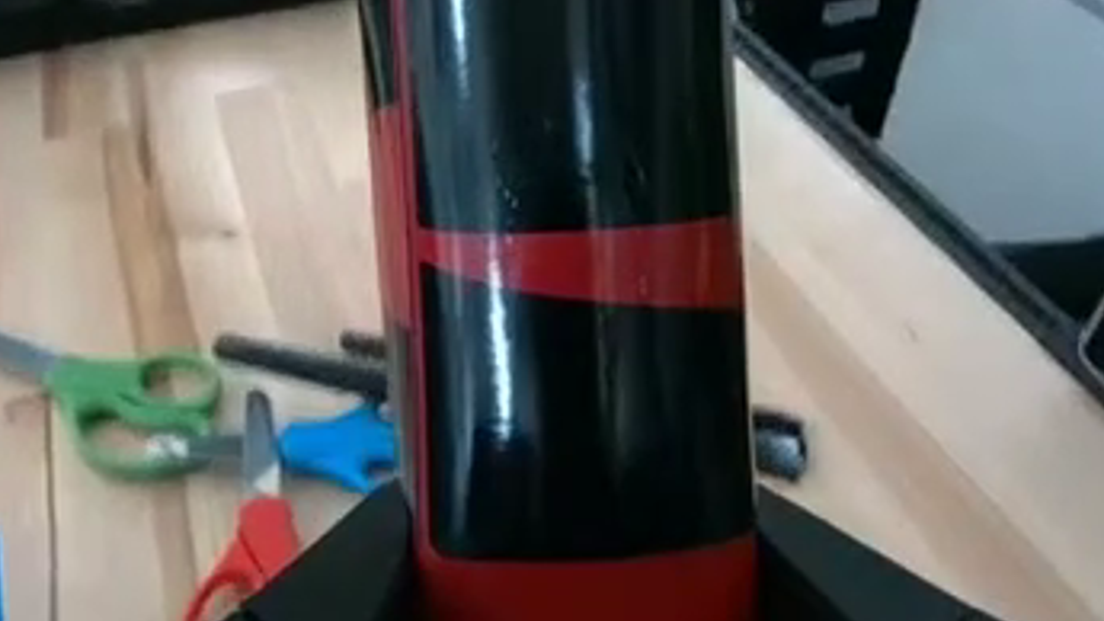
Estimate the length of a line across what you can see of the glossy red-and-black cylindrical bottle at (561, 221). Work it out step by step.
True size ≈ 3.1 cm
Endpoints: (377, 232), (738, 212)
Apparent size = √((738 − 377)² + (232 − 212)²) = 362 px
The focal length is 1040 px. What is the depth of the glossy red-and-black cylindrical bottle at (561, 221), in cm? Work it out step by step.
Depth = focal length × true size / apparent size = 1040 × 3.1 / 362 = 8.9 cm
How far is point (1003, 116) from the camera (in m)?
1.980
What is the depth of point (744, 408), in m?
0.089
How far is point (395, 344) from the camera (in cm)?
9.1
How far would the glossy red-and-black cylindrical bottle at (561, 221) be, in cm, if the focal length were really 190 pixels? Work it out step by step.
Depth = focal length × true size / apparent size = 190 × 3.1 / 362 = 1.6 cm
